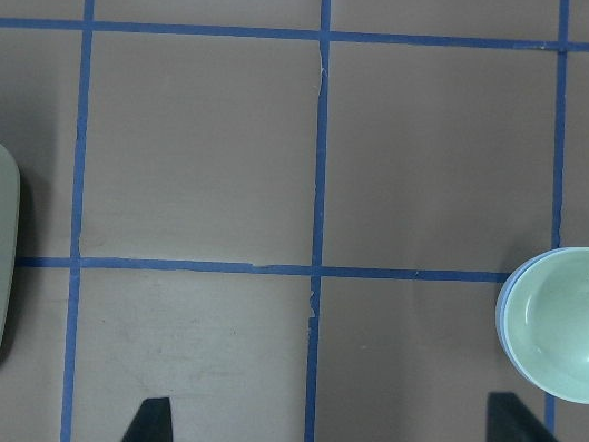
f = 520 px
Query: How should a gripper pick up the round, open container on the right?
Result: Pinch it gently by the rim, with one finger inside and one outside, and keep it level.
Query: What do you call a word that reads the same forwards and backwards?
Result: A palindrome
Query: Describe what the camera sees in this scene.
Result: The camera looks down on a grey surface divided into large squares by blue lines. A pale, round, open container sits at the right edge, and part of a pale object with a curved edge shows at the left. Two dark gripper tips poke in along the bottom.
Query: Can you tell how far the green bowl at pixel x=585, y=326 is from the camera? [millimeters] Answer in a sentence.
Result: I'd estimate 511 millimeters.
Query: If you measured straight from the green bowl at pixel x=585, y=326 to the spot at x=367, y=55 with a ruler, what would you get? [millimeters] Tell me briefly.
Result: About 345 millimeters apart.
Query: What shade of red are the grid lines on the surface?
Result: The grid lines are not red; they are blue.
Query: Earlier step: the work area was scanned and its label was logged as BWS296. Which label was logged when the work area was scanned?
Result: The label logged for the work area was BWS296.
